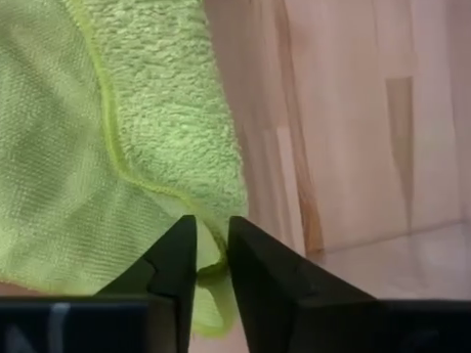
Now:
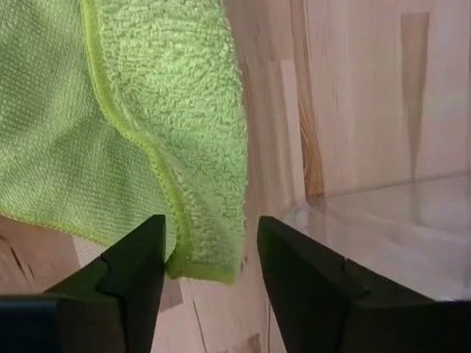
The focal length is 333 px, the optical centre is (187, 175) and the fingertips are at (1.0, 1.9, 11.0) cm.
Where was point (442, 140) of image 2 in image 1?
[435, 193]
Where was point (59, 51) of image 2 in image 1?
[76, 133]
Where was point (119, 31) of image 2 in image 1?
[133, 111]
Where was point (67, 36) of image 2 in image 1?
[82, 119]
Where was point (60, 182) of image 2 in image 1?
[74, 253]
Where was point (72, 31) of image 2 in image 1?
[87, 114]
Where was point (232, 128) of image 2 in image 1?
[234, 197]
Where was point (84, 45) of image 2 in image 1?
[101, 123]
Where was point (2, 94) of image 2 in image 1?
[25, 176]
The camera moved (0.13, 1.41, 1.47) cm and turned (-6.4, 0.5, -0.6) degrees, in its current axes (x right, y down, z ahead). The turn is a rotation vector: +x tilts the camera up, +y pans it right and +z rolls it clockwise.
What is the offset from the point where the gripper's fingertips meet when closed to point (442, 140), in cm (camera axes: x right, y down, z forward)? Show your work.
Same point in image 1: (435, 193)
Lens distortion: small
Corrected for the turn = (435, 193) rotated by (6.4, -0.5, 0.6) degrees = (430, 158)
Disparity in y = 158 - 140 = 18 px
Pixels from centre = 158 - 175 = -17 px
Depth = (focal length · move down - pixels from centre · move ahead) / disparity = (333 · 1.41 - (-17) · 1.47) / 18 = (469.53 - (-24.99)) / 18 = 494.52 / 18 = 27.5 cm
Right of the camera ≈ 21.4 cm
Down from the camera ≈ -2.9 cm
Offset = (right, down, depth) - fingertips = (21.4, -2.9, 27.5) - (1.0, 1.9, 11.0) = (20.4, -4.8, 16.5) cm
Between the fingers? no
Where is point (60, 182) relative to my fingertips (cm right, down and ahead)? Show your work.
Same point in image 1: (74, 253)
Lens distortion: small
Corrected for the turn = (74, 253) rotated by (6.4, -0.5, 0.6) degrees = (72, 214)
Disparity in y = 214 - 182 = 32 px
Pixels from centre = 214 - 175 = 39 px
Depth = (focal length · move down - pixels from centre · move ahead) / disparity = (333 · 1.41 - 39 · 1.47) / 32 = (469.53 - 57.33) / 32 = 412.2 / 32 = 12.9 cm
Right of the camera = (x - centre x) · depth / focal length = (60 - 187) · 12.9 / 333 = -4.9 cm
Down from the camera = (y - centre y) · depth / focal length = (182 - 175) · 12.9 / 333 = 0.3 cm
Offset = (right, down, depth) - fingertips = (-4.9, 0.3, 12.9) - (1.0, 1.9, 11.0) = (-5.9, -1.6, 1.9) cm
Between the fingers? no
